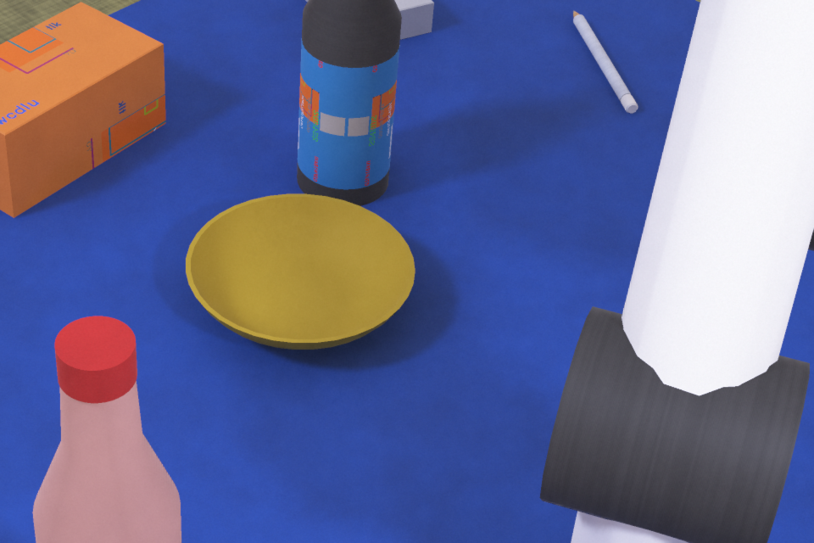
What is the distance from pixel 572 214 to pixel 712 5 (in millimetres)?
440

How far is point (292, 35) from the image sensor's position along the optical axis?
120.6 centimetres

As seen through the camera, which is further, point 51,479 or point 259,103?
point 259,103

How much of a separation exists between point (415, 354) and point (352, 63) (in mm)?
180

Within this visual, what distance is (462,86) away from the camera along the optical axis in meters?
1.171

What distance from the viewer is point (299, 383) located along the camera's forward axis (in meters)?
0.930

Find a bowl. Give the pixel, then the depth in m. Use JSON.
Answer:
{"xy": [299, 271], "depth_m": 0.998}

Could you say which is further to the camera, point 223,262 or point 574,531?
point 223,262

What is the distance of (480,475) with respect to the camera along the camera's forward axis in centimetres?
88.6

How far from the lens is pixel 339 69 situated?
986 mm

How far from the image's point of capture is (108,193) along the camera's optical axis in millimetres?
1049

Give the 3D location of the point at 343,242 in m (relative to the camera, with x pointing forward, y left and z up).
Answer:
(1.008, 0.039, 0.018)

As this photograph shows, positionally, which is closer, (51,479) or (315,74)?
(51,479)

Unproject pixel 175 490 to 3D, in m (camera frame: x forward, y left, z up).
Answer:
(0.676, 0.096, -0.091)

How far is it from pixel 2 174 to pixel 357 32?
0.237m

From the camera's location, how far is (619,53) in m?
1.219

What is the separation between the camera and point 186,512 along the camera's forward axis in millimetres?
851

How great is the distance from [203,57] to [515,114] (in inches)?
9.06
